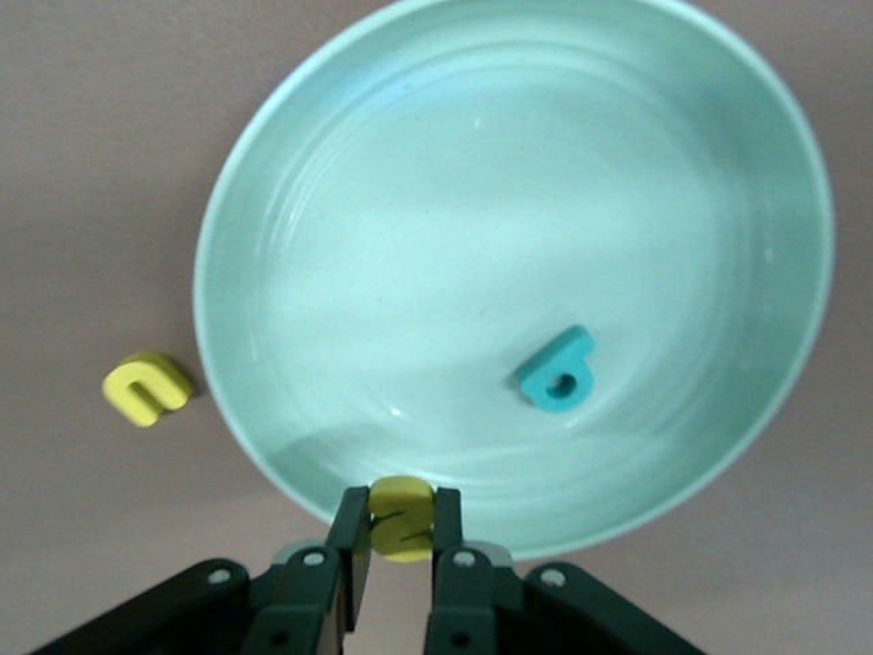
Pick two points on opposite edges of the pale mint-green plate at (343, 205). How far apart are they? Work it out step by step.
Real span: about 19.3 cm
Edge pixels: (194, 279), (830, 279)
Span in the image = 830 - 194 = 636 px
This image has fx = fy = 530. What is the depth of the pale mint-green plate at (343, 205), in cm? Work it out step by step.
Depth = focal length * real span / span in the image = 530 * 19.3 / 636 = 16.1 cm
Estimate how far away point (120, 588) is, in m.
0.242
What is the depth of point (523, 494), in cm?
22.0
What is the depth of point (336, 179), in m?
0.163
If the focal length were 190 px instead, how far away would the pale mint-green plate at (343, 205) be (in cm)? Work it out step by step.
Depth = focal length * real span / span in the image = 190 * 19.3 / 636 = 5.8 cm
